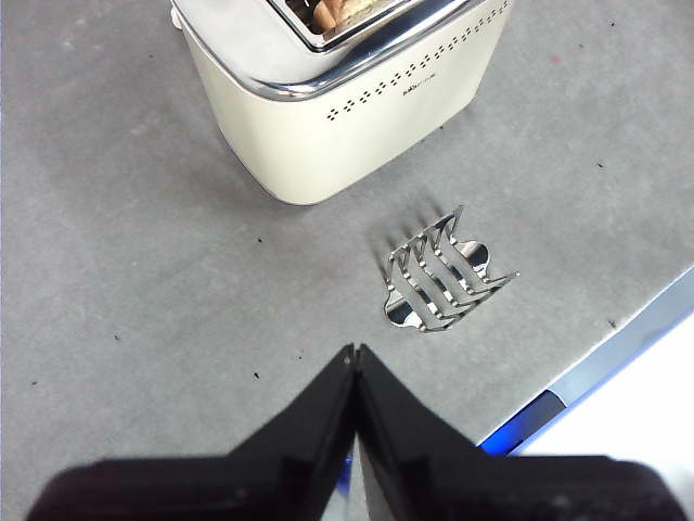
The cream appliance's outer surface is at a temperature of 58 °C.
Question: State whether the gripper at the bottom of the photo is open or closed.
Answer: The gripper appears closed, with its fingertips together.

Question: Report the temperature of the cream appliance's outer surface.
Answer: The cream appliance's outer surface is at 58 °C.

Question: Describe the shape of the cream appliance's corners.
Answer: The corners of the appliance are rounded.

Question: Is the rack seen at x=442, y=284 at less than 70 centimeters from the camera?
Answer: Yes.

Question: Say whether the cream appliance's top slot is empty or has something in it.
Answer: The slot has something in it that looks like bread.

